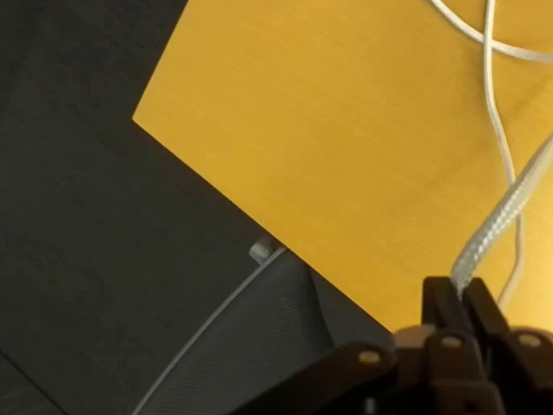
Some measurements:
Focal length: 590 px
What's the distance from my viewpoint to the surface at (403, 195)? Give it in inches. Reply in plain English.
Looking through the camera, the surface at (403, 195) is about 19.6 in away.
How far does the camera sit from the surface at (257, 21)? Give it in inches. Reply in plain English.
The distance from the camera to the surface at (257, 21) is 20.7 in.
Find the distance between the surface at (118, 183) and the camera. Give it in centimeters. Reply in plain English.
In this image, the depth of the surface at (118, 183) is roughly 190.4 cm.
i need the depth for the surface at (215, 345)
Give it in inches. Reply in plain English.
The camera sees the surface at (215, 345) at a depth of 19.3 in.
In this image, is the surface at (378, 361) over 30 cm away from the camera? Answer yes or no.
No
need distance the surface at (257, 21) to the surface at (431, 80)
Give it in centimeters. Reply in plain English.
The surface at (257, 21) and the surface at (431, 80) sit about 16.4 cm from each other.
